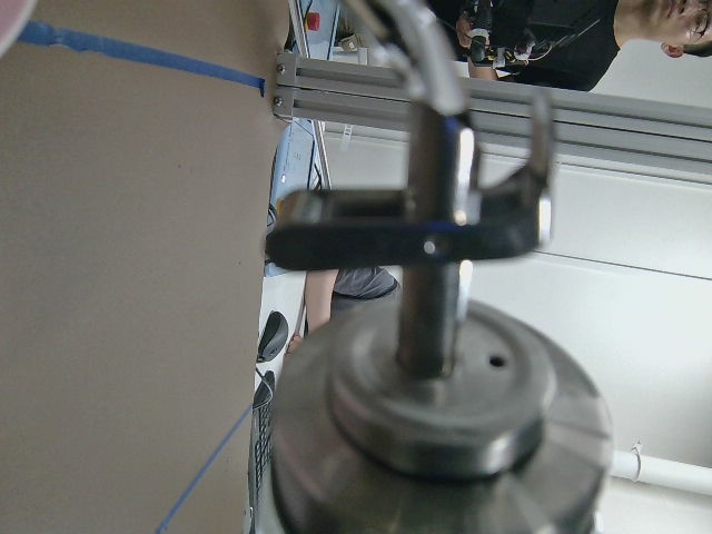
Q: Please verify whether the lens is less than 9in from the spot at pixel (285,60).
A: no
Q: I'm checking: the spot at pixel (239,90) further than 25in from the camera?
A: no
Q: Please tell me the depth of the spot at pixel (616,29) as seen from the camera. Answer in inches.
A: approx. 50.2in
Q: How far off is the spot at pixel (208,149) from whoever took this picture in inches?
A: approx. 17.0in
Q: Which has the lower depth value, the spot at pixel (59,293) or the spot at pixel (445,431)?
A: the spot at pixel (445,431)
